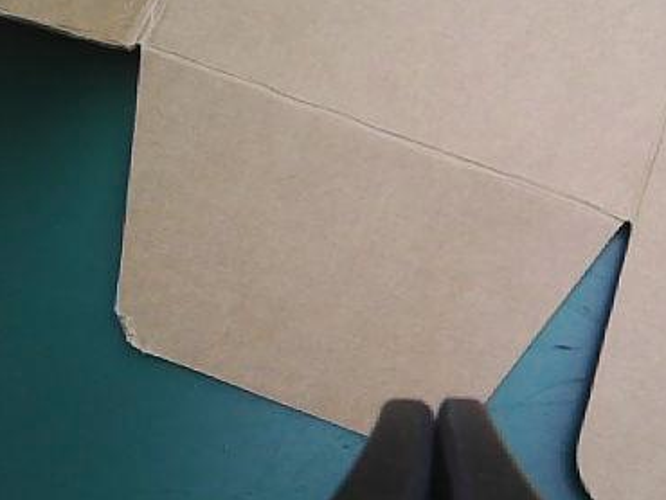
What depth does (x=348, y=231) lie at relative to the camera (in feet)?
0.924

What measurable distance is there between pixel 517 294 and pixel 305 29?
0.114 meters

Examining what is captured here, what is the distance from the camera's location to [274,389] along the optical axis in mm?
274

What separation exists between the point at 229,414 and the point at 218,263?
0.047m

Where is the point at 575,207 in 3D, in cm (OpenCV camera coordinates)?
(7.7, -1.3, 27.5)

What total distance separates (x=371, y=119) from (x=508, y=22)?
2.27 inches

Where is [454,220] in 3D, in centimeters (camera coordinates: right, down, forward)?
(3.8, -0.9, 27.9)

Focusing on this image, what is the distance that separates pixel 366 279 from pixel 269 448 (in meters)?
0.058

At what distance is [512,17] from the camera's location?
294mm

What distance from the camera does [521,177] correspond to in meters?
0.280

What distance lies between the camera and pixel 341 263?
0.279 metres

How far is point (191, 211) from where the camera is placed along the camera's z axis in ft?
0.948

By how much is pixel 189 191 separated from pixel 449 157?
84 millimetres

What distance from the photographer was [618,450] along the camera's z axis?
25.6cm

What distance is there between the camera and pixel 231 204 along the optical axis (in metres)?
0.288

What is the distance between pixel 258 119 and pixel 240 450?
105mm

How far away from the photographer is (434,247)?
0.909ft

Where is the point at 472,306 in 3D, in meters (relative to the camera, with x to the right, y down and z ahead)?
(0.043, 0.018, 0.271)
